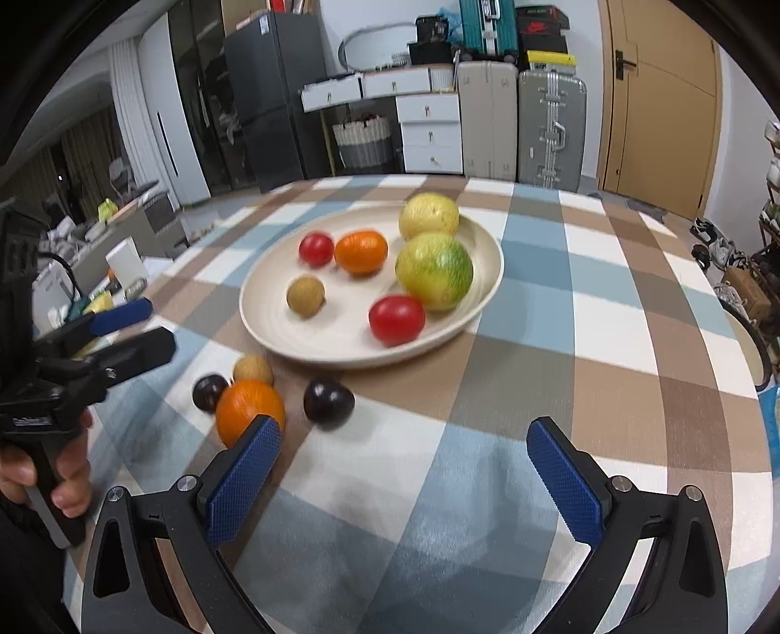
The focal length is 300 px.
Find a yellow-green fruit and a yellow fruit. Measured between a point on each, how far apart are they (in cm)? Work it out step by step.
Yellow-green fruit: at (434, 269), depth ≈ 17.4 cm
Yellow fruit: at (250, 366), depth ≈ 16.2 cm
Offset across the image ≈ 12.4 cm
Depth offset = 17.4 − 16.2 = 1.2 cm
Straight-line distance = √(offset across the image² + depth offset²) = √(12.4² + 1.2²) = 12.5 cm
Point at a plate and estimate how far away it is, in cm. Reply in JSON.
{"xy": [337, 337], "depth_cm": 20.1}
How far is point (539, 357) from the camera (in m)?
0.175
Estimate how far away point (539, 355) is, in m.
0.175
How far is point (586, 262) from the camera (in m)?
0.240
